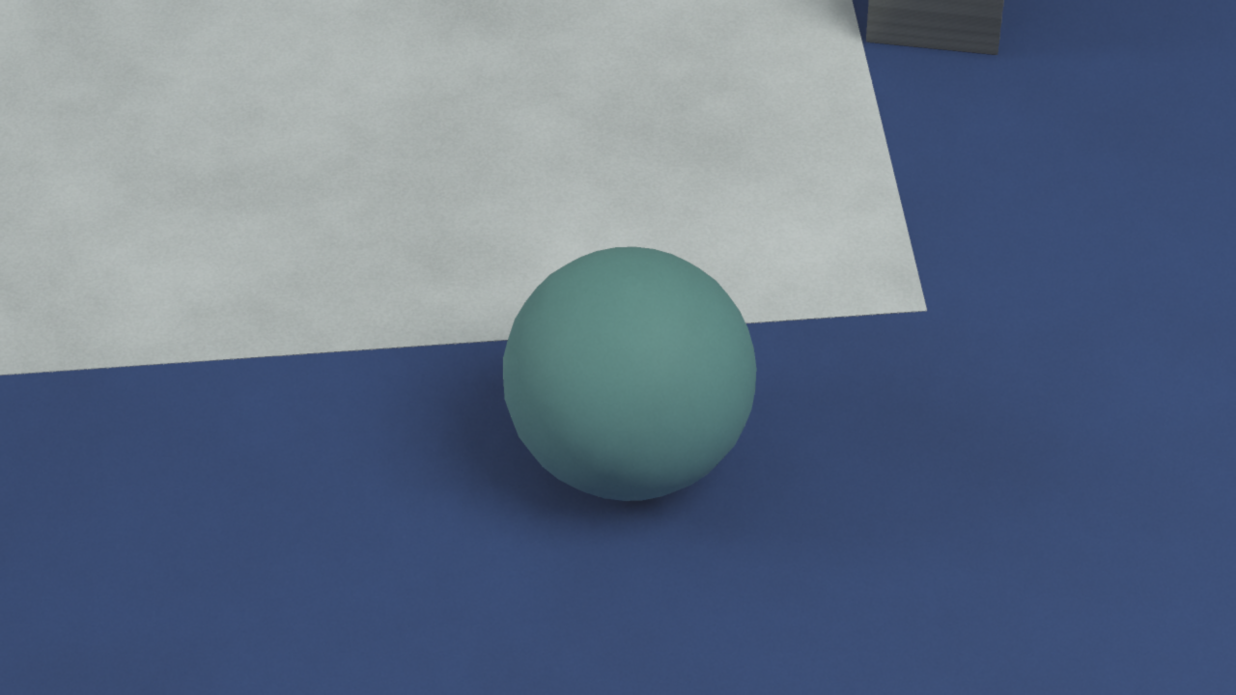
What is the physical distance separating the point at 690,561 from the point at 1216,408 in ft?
0.435

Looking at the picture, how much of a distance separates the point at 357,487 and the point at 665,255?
0.089 meters

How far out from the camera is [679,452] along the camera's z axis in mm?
945

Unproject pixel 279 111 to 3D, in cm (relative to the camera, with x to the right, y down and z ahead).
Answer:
(-8.4, -5.9, 107.1)

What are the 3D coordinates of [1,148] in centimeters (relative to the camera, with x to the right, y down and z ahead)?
(-15.2, -4.9, 105.9)

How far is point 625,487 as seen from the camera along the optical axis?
951 millimetres

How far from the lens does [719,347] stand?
0.945m

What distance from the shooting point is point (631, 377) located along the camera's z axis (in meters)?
0.936

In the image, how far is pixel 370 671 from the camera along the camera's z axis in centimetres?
93.7

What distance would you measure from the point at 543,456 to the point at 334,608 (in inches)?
2.25

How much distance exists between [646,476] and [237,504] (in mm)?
96

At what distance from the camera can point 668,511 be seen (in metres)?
0.974

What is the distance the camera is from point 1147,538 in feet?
3.181

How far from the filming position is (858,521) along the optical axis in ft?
3.189

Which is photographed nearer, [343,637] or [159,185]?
[343,637]

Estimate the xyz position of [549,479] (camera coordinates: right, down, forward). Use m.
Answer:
(-0.016, 0.030, 0.980)

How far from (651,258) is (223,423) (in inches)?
4.41

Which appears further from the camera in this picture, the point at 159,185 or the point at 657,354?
the point at 159,185

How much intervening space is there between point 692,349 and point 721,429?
21mm

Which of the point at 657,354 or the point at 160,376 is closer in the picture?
the point at 657,354

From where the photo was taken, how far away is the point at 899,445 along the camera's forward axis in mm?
990
